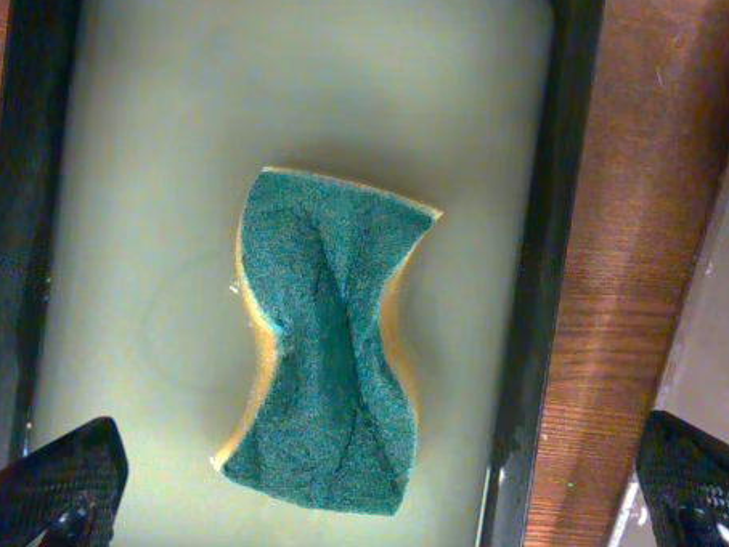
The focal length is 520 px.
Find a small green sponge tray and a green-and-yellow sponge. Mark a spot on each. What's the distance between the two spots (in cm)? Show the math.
Small green sponge tray: pixel (127, 161), depth ≈ 19.9 cm
Green-and-yellow sponge: pixel (328, 339), depth ≈ 17.9 cm
Difference in the image plane ≈ 10.3 cm
Depth difference = 19.9 - 17.9 = 2.0 cm
Total distance = √(difference in the image plane² + depth difference²) = √(10.3² + 2.0²) = 10.5 cm
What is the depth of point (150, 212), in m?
0.200
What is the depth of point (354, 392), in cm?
18.0
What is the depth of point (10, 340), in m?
0.184
